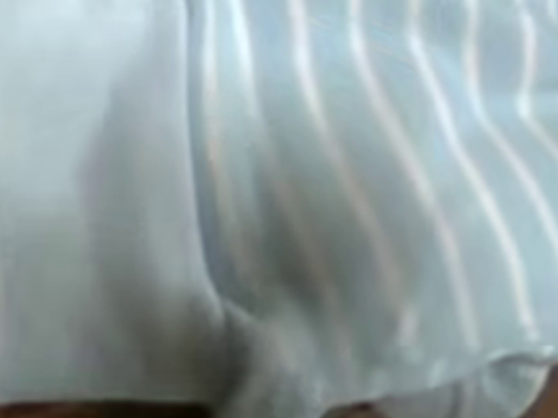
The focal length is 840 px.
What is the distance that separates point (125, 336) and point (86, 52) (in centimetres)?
4.1

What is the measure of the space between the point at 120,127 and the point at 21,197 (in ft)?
0.055

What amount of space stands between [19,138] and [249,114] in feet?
0.110

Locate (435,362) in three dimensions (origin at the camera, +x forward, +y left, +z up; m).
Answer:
(0.124, -0.023, -0.022)

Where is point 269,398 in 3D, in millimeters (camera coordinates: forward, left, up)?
(118, 1, -26)

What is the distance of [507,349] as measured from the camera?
129 millimetres

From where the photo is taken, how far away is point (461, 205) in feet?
0.427

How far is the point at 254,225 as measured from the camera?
12.4cm

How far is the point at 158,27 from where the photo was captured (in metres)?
0.122

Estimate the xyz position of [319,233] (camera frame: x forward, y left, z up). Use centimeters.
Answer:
(12.4, -0.6, -0.3)

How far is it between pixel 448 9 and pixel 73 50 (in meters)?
0.063

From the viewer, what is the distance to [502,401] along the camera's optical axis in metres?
0.153

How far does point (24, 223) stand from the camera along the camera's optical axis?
116 millimetres

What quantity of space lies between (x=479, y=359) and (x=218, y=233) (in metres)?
0.043

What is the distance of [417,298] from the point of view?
0.124 m

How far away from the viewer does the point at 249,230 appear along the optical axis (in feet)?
0.407

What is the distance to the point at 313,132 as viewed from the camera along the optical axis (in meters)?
0.128
